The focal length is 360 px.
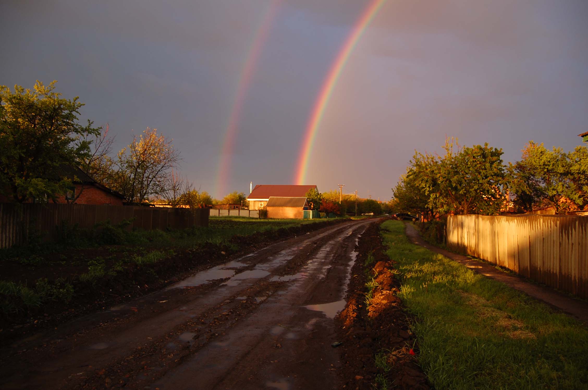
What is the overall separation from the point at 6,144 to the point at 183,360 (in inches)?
414

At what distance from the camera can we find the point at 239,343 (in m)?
5.60

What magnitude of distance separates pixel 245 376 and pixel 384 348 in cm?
211

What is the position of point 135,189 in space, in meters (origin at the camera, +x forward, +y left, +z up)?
(26.09, 11.56, 0.43)

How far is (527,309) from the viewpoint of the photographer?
24.5 ft

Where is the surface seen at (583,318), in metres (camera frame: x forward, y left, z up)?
(7.00, -5.66, -2.42)

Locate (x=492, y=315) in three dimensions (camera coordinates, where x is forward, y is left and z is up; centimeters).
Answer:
(701, -388, -236)

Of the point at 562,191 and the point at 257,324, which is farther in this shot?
the point at 562,191

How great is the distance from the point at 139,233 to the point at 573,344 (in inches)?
714

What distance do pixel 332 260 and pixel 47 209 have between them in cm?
1156

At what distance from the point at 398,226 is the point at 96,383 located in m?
47.5

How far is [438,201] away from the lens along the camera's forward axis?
2200cm

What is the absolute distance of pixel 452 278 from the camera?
10930 millimetres

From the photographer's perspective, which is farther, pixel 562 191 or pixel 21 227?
pixel 562 191

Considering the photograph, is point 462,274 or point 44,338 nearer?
point 44,338

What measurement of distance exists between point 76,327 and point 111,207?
13.4 m

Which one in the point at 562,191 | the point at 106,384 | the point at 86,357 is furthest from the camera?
the point at 562,191

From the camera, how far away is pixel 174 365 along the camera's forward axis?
473 cm

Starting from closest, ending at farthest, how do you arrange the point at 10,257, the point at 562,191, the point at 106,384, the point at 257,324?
1. the point at 106,384
2. the point at 257,324
3. the point at 10,257
4. the point at 562,191

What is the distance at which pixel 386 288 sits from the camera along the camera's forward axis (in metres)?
9.18

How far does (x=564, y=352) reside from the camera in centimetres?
516

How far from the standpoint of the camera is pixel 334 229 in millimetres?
38531

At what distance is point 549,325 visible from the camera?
6.36m
